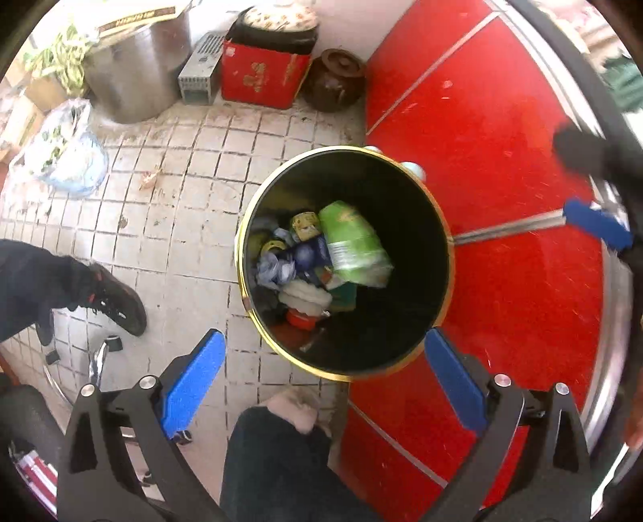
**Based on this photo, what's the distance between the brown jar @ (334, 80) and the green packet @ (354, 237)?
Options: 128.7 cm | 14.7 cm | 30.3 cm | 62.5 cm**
62.5 cm

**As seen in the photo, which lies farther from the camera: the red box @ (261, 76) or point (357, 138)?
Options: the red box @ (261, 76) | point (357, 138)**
point (357, 138)

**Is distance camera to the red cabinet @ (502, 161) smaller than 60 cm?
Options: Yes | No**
Yes

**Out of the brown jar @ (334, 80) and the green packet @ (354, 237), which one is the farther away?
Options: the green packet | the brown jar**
the brown jar

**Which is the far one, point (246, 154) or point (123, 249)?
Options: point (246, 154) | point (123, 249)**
point (246, 154)

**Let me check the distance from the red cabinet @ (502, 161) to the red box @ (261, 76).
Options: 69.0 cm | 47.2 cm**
69.0 cm

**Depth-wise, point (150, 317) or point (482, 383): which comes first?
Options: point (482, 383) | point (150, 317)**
point (482, 383)

